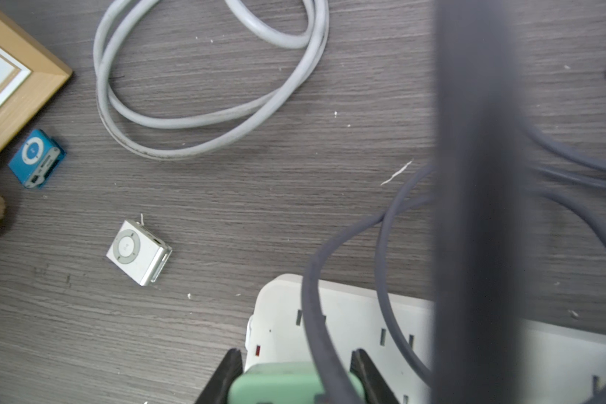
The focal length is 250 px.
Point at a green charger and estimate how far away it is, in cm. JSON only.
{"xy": [288, 398], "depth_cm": 6.8}
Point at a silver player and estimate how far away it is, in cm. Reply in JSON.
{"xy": [136, 252], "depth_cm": 16.8}
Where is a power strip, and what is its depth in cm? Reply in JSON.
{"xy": [551, 360], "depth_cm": 10.7}
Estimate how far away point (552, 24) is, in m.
0.148
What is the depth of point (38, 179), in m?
0.202
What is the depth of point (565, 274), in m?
0.129
